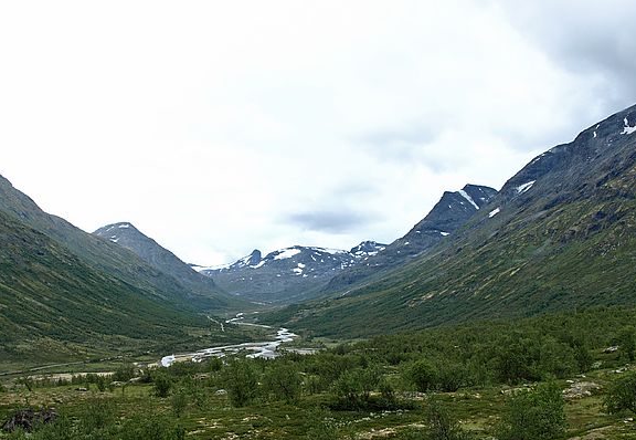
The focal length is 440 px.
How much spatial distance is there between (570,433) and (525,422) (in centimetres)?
1110

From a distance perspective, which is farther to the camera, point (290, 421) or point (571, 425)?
point (290, 421)

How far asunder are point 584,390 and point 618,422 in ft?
113

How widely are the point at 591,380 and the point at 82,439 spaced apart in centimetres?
7853

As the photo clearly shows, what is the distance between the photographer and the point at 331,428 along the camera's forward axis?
39402mm

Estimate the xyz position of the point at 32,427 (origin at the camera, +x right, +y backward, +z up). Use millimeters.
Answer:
(-46415, -70481, -33958)

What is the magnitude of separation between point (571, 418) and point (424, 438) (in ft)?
87.1

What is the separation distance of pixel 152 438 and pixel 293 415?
1201 inches

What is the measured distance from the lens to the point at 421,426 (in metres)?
52.9

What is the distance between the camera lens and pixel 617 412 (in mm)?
47443

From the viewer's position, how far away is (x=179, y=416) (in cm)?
6902

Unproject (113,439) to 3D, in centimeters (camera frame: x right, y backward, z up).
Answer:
(-2306, -4828, -2487)

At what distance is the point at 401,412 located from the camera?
6446cm

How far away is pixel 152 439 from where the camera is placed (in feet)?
138

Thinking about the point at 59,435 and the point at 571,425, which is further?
the point at 59,435

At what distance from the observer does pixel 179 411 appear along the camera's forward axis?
248ft

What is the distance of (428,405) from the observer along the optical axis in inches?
1484

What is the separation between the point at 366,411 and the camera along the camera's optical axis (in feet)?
222

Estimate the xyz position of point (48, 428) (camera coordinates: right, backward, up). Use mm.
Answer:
(-38713, -62043, -30101)

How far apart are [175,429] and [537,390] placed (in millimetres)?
38623
